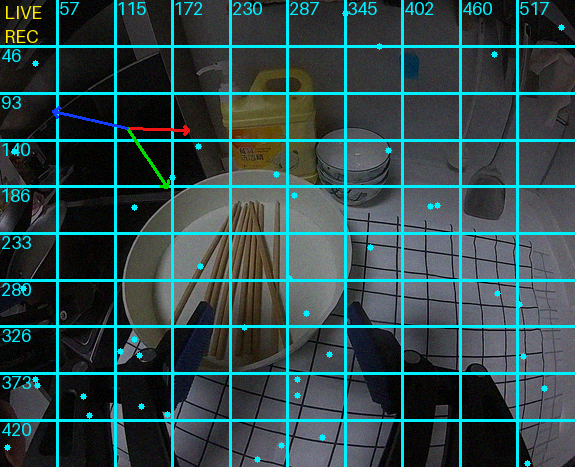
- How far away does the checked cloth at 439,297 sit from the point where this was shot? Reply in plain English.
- The camera is 0.287 m from the checked cloth at 439,297.
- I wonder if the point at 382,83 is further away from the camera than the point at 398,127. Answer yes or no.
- No
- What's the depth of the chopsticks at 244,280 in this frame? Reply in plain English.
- That's 0.310 m.
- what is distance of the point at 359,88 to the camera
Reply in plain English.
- I'd say 0.343 m.
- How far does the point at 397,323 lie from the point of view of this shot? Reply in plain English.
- That's 0.275 m.
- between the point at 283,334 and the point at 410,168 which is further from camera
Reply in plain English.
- My answer is the point at 410,168.
